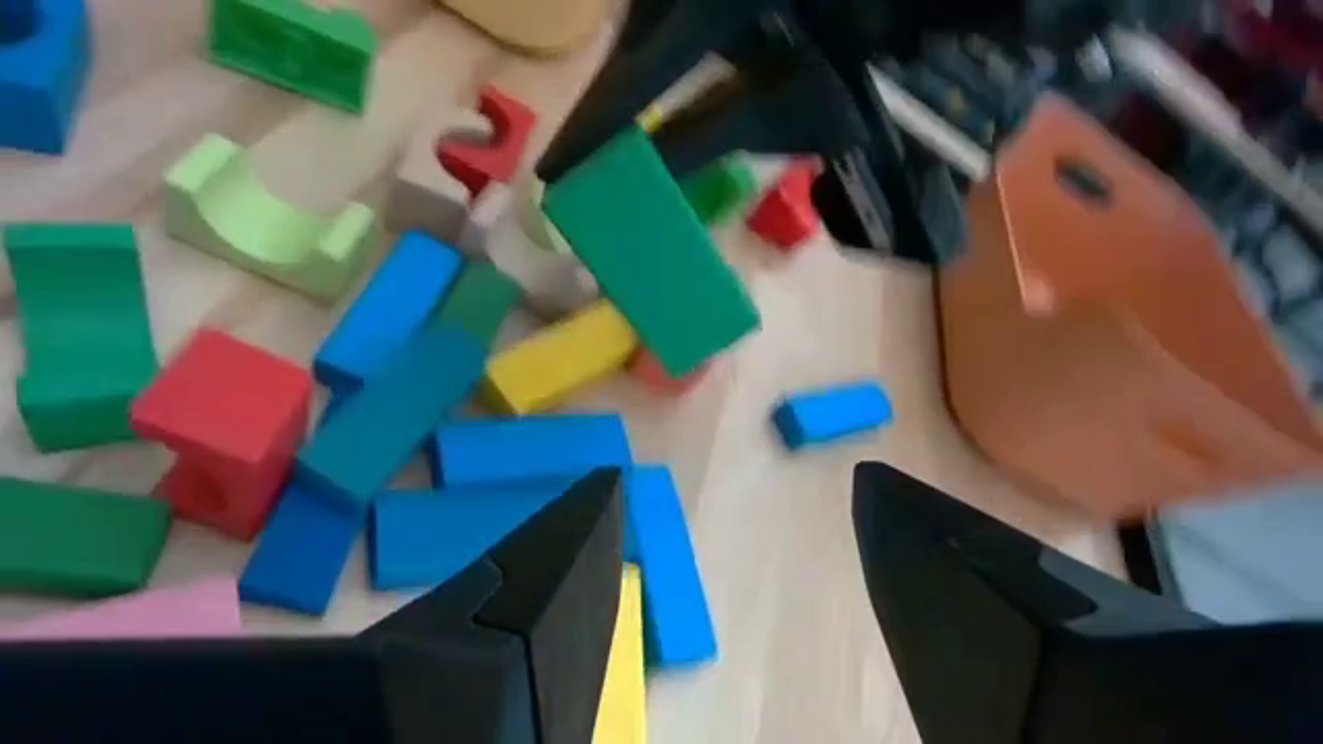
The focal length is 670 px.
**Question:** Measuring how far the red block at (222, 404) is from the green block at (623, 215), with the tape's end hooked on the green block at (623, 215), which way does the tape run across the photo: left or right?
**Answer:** left

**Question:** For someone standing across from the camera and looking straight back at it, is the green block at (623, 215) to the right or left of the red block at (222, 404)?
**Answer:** left

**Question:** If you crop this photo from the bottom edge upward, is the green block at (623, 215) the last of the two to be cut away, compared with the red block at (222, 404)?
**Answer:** yes

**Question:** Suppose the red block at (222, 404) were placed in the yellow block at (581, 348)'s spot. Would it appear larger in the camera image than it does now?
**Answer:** no

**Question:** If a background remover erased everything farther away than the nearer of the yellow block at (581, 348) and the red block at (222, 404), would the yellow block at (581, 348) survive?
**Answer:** no

